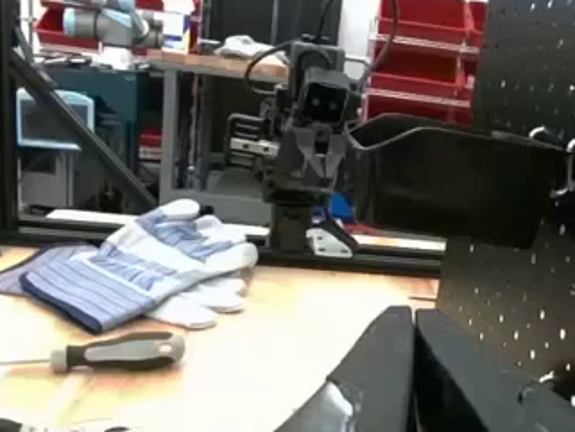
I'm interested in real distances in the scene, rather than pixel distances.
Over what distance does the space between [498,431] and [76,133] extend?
2.436ft

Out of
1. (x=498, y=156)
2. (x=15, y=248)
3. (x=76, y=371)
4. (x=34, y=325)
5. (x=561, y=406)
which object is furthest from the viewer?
(x=15, y=248)

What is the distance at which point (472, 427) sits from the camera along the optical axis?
2.58 inches

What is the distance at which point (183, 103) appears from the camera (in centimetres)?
287.9

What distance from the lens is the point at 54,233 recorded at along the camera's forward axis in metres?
0.777

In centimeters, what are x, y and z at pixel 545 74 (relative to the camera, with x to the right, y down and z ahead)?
(15.7, -8.6, 33.8)

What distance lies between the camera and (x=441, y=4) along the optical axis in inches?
134.39

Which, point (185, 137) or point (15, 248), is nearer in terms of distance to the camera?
point (15, 248)

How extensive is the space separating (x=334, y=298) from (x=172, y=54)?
7.159 ft

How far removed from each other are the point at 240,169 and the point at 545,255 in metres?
0.362

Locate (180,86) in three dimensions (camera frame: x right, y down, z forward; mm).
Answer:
(-485, -594, 2770)

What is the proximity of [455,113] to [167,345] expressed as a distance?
11.041ft

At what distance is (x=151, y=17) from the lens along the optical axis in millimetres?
2717

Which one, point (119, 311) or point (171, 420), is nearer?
point (171, 420)

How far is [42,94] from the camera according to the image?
0.727 meters

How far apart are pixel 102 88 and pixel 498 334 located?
8.150ft

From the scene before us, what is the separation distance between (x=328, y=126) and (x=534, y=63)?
0.895 feet

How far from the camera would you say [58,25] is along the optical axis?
271.0 cm

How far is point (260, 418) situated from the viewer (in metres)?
0.437

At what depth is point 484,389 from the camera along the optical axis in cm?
6.9

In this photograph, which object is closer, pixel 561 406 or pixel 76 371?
pixel 561 406

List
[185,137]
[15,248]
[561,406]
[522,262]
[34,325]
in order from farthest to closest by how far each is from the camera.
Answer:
[185,137]
[15,248]
[34,325]
[522,262]
[561,406]

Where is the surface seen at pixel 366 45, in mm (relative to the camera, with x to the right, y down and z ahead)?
(497, -1050, 3572)
